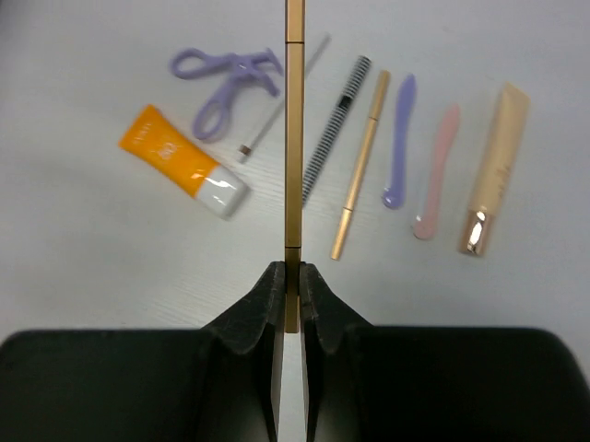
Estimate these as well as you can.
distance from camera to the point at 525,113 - 26.3 cm.
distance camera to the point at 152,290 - 30.3 cm.
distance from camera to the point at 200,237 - 29.9 cm.
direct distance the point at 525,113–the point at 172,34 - 29.5 cm.
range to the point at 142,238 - 30.8 cm.
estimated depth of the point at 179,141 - 29.3 cm.
